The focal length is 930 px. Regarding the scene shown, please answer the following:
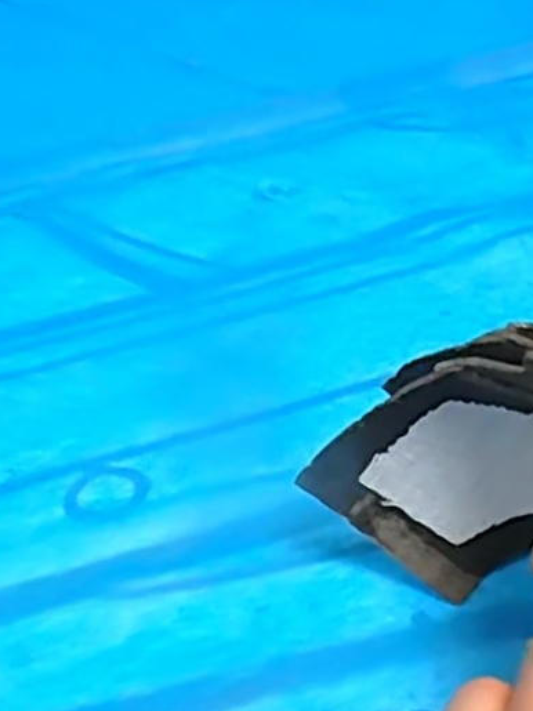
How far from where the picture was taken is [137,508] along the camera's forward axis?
1.081 ft

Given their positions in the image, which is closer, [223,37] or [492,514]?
[492,514]

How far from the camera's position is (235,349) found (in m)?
0.393

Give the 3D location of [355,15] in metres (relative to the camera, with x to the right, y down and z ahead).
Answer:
(0.061, -0.230, 0.637)

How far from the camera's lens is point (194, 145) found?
0.520 m

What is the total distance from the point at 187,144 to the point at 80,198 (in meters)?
0.068

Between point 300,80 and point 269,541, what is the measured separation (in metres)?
0.350

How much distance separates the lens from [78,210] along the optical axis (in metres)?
0.486

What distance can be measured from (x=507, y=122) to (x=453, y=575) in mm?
303

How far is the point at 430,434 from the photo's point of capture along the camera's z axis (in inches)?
10.54

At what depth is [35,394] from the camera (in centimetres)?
38.7

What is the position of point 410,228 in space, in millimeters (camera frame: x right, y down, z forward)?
(69, -61, 443)

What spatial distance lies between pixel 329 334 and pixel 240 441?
0.069 meters

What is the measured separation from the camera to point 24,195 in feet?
1.648

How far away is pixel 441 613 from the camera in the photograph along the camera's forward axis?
28.2cm

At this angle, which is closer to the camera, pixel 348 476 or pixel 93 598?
pixel 348 476

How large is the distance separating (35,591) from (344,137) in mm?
307

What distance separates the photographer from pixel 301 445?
0.344 metres

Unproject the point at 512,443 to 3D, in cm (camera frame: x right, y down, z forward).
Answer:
(7.2, 2.6, 26.8)

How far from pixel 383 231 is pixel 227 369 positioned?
113 mm

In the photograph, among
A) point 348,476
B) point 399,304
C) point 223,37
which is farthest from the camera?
point 223,37

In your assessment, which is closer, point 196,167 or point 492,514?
point 492,514

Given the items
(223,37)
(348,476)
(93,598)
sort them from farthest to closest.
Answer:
(223,37) → (93,598) → (348,476)
